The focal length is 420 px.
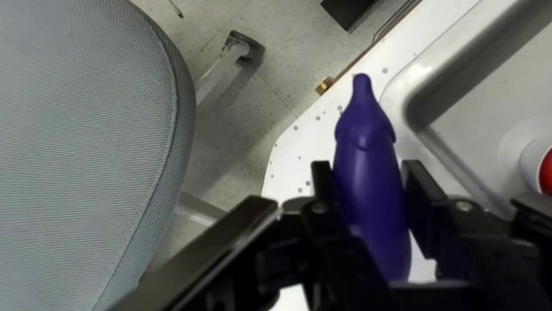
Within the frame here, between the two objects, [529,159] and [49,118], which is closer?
[529,159]

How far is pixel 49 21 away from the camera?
449 millimetres

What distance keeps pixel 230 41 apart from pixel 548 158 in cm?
68.8

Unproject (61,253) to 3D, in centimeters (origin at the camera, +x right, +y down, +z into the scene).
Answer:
(-21.8, 10.0, 45.0)

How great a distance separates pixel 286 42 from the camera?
0.827 meters

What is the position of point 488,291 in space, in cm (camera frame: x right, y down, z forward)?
(4.6, 2.9, 8.9)

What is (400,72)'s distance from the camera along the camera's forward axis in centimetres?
22.9

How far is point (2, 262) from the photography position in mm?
483

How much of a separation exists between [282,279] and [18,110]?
0.450m

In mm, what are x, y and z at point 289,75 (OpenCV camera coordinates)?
(27, -159, 830)

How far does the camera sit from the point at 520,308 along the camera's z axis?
0.080 metres

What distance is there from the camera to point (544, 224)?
11.4 centimetres

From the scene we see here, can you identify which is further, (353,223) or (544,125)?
(544,125)

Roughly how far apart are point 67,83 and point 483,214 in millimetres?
429

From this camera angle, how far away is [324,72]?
2.638 feet

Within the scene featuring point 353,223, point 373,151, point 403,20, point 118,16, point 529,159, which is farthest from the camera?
point 118,16

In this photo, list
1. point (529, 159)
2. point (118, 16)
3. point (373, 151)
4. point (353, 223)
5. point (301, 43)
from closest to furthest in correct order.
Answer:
point (353, 223)
point (373, 151)
point (529, 159)
point (118, 16)
point (301, 43)

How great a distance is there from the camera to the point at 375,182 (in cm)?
14.6

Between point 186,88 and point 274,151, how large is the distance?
0.647 ft

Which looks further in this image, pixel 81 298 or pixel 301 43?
pixel 301 43

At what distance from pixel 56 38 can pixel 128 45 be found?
3.29 inches

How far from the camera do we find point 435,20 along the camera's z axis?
0.224 m

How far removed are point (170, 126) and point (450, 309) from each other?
13.98 inches
